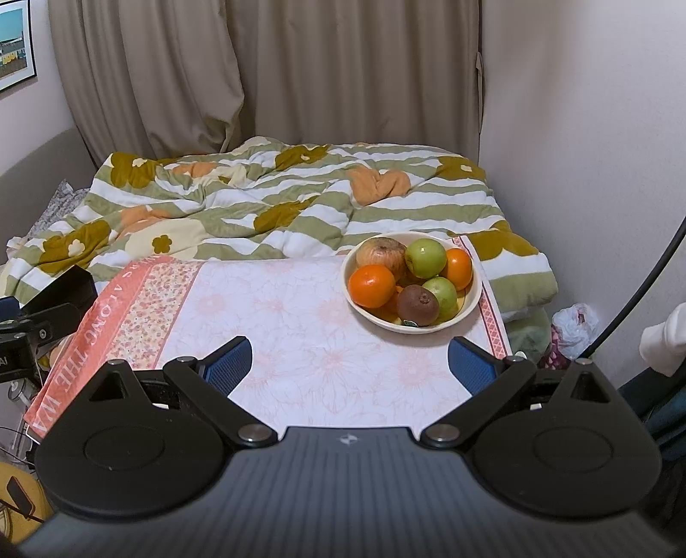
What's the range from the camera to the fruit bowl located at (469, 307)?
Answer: 388 mm
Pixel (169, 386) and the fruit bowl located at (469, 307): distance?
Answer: 373 mm
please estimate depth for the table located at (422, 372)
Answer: 361 mm
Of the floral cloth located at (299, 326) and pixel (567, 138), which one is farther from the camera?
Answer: pixel (567, 138)
